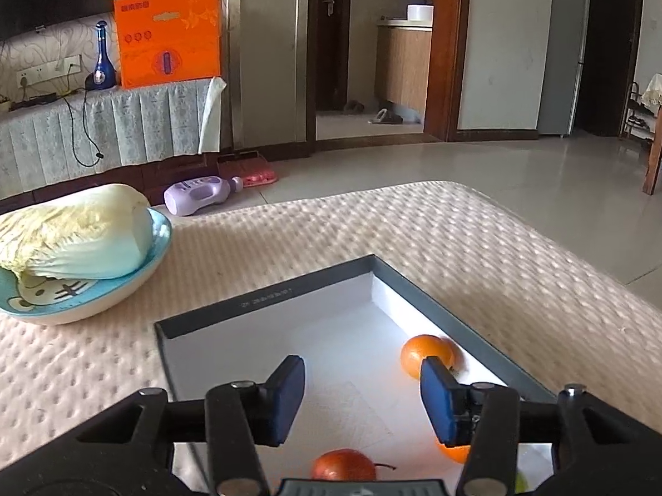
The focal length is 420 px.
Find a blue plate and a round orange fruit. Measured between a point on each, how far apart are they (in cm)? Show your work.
Blue plate: at (53, 310), depth ≈ 26.3 cm
Round orange fruit: at (427, 345), depth ≈ 25.8 cm
Difference in the image plane ≈ 28.7 cm
Depth difference = 26.3 − 25.8 = 0.5 cm
Distance = √(difference in the image plane² + depth difference²) = √(28.7² + 0.5²) = 28.7 cm
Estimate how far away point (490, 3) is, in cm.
219.4
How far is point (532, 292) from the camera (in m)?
0.36
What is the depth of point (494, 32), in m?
2.33
